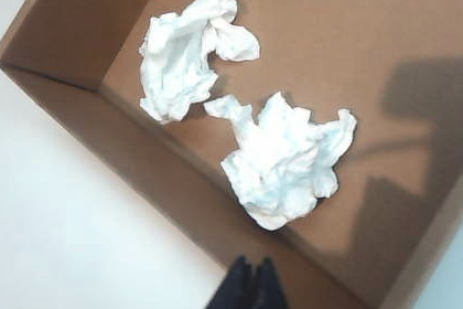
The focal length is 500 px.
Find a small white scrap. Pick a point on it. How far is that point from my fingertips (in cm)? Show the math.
Where the fingertips would meet: at (254, 278), depth ≈ 9.6 cm
Small white scrap: at (279, 172), depth ≈ 19.4 cm
Forward = object depth - fingertip depth = 19.4 - 9.6 = 9.8 cm
Right of the fingertips ≈ 0.0 cm
Down from the fingertips ≈ -0.3 cm
Total distance = √(forward² + right² + down²) = √(9.8² + 0.0² + (-0.3)²) = 9.8 cm
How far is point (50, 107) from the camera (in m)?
0.22
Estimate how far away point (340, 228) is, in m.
0.21
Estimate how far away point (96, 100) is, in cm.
26.2
